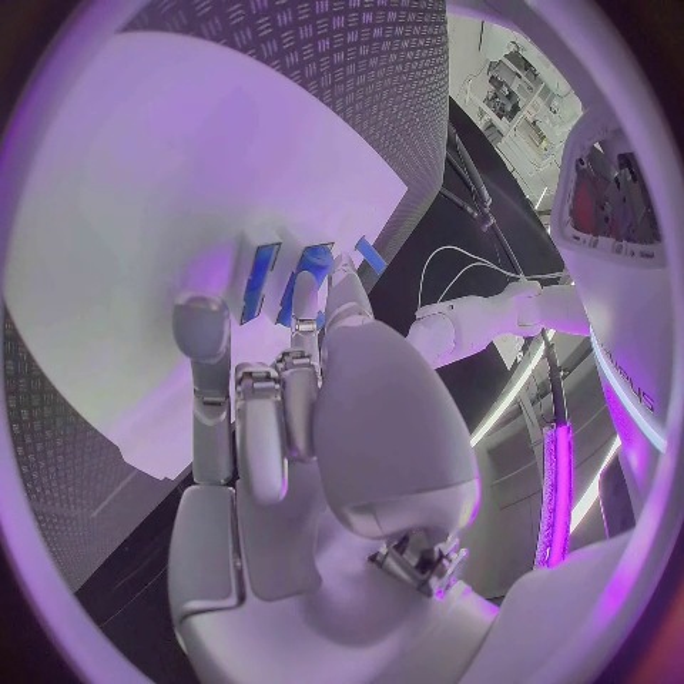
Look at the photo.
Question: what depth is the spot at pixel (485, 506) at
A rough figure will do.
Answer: The camera is 1.55 meters from the spot at pixel (485, 506).

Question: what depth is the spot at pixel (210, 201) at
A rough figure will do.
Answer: The camera is 0.06 meters from the spot at pixel (210, 201).

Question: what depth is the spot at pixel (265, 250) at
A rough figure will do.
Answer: The camera is 0.10 meters from the spot at pixel (265, 250).

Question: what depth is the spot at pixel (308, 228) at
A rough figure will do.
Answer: The camera is 0.13 meters from the spot at pixel (308, 228).

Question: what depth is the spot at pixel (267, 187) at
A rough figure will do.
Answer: The camera is 0.08 meters from the spot at pixel (267, 187).

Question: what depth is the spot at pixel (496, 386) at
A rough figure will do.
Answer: The camera is 0.90 meters from the spot at pixel (496, 386).

